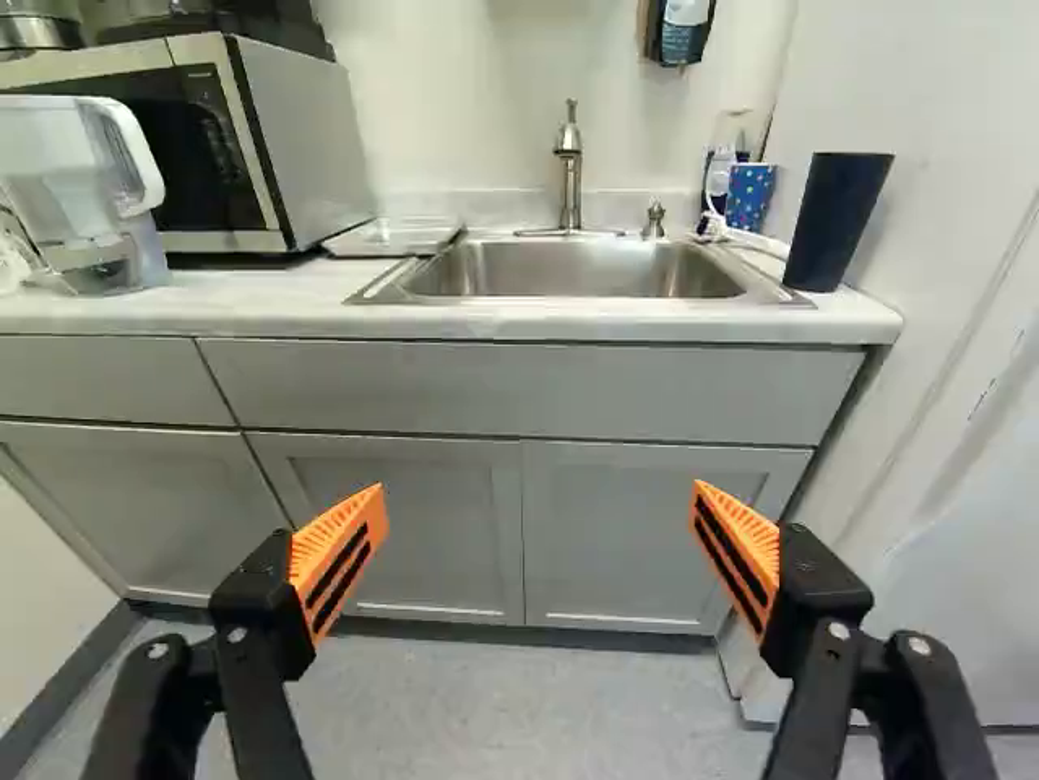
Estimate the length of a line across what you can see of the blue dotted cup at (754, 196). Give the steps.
Actual span ≈ 8.5 cm
Opposite edges: (729, 192), (770, 199)
Span in pixels = √((770 - 729)² + (199 - 192)²) = 42 px
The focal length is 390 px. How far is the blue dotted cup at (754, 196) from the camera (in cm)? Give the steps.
Distance = focal length · actual span / span in pixels = 390 · 8.5 / 42 = 78.9 cm
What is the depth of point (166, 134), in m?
0.572
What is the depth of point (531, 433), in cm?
60.3
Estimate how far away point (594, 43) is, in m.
0.803
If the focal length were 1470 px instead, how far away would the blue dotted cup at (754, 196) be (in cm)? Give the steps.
Distance = focal length · actual span / span in pixels = 1470 · 8.5 / 42 = 297.5 cm
